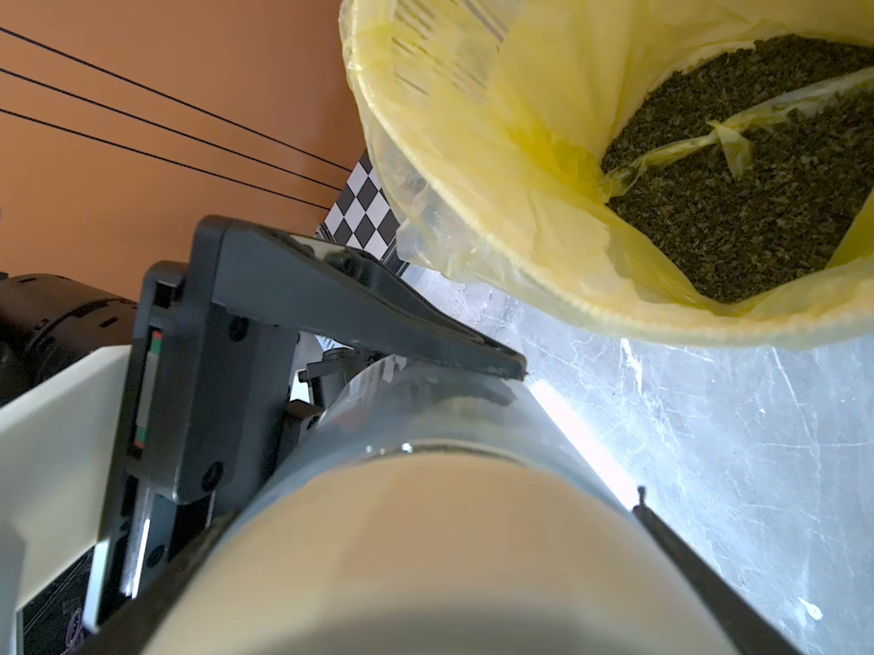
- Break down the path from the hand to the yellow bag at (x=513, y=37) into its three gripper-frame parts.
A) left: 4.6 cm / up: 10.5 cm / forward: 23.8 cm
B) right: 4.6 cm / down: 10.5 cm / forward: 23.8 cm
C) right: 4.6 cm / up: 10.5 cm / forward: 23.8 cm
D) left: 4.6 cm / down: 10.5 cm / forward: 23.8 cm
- C) right: 4.6 cm / up: 10.5 cm / forward: 23.8 cm
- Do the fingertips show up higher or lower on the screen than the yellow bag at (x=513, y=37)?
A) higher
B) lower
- B) lower
